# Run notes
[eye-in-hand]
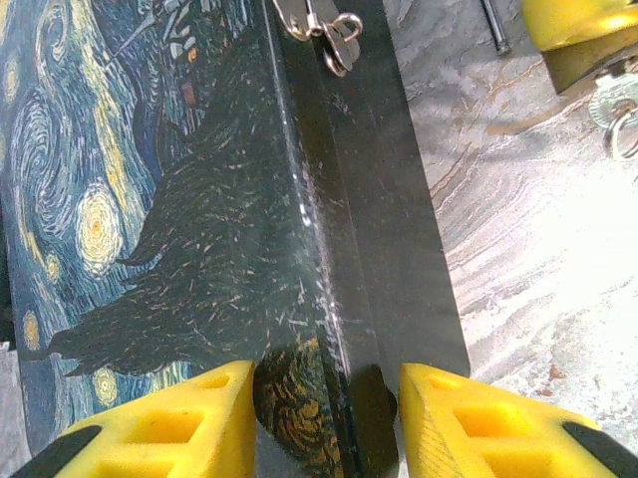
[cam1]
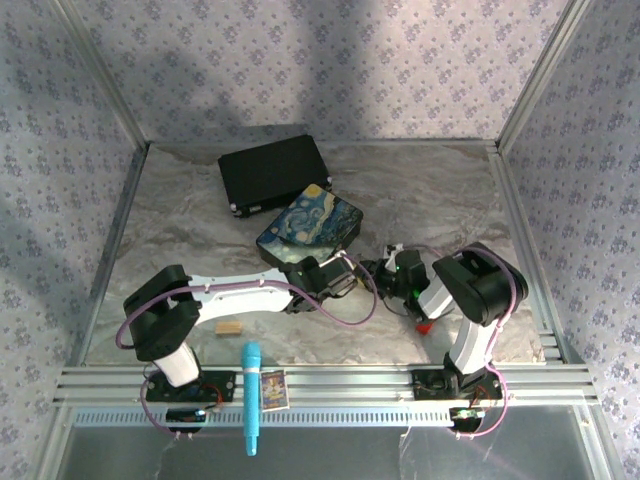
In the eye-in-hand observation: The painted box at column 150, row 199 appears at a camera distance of 0.111 meters.
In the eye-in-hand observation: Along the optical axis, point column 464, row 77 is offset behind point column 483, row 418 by 0.077 meters.
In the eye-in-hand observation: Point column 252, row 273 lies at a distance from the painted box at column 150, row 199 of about 0.045 meters.
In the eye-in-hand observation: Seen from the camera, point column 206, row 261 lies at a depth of 0.098 meters.
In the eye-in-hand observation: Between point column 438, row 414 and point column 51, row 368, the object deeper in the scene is point column 51, row 368.
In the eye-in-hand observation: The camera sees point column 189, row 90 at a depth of 0.100 meters.
